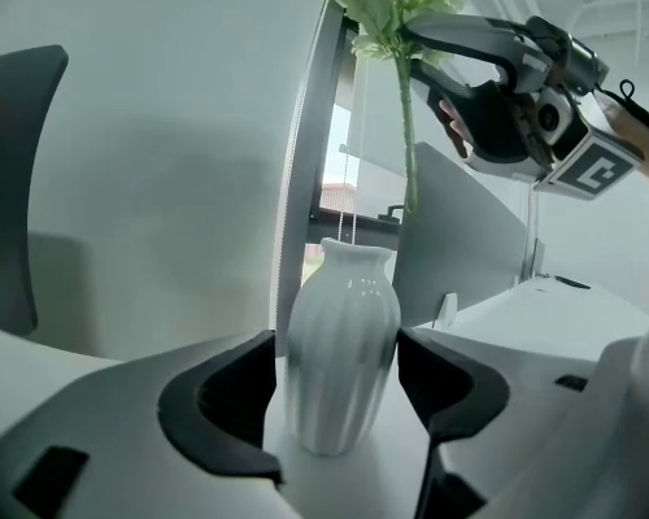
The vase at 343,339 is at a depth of 9.3 cm.
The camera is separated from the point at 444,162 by 21.2 cm.
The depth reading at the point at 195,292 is 28.1 cm.
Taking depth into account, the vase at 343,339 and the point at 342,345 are 0.4 cm apart.
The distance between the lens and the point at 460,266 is 27.2 cm.
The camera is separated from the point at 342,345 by 9.4 cm.
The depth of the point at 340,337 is 9.3 cm.
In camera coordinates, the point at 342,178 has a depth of 51.0 cm.
